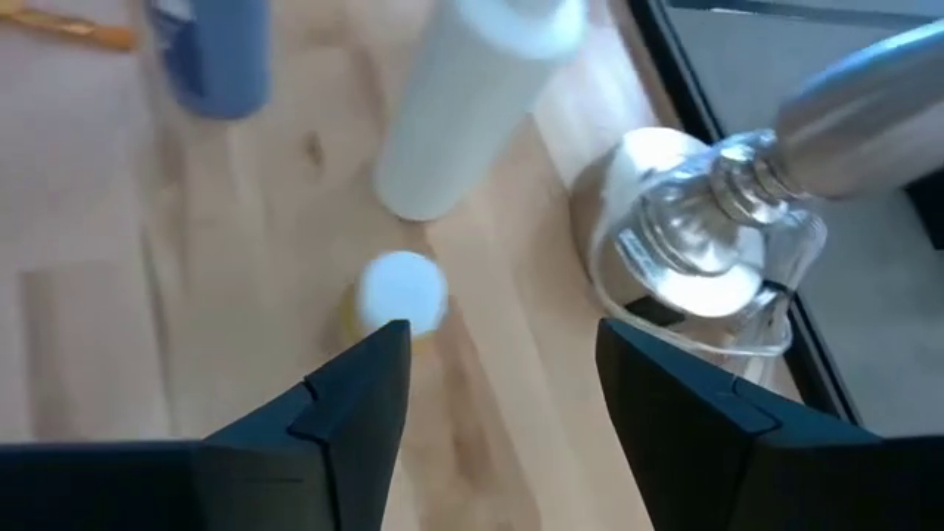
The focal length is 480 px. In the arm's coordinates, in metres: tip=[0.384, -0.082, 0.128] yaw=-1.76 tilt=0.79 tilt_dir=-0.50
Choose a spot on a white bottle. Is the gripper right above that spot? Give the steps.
White bottle: pixel (499, 43)
Spot straight below the gripper: (404, 403)
Offset right in the picture ≈ -0.002 m
Offset up in the picture ≈ 0.092 m
Picture right, in the arm's axes = (cos(yaw), sin(yaw)) = (cos(-1.76), sin(-1.76)) = (-0.188, -0.982)
Picture up, in the arm's axes = (-sin(yaw), cos(yaw)) = (0.982, -0.188)
Move = offset right × picture right + offset up × picture up = -0.002 × (-0.188, -0.982) + 0.092 × (0.982, -0.188) = (0.091, -0.015) m
Target = tip + move = (0.384, -0.082) + (0.091, -0.015) = (0.475, -0.097) m
Length of the move = √(0.091² + (-0.015)²) = 0.092 m
Lined up (within 0.02 m)? 0.092 ≥ 0.02, so no
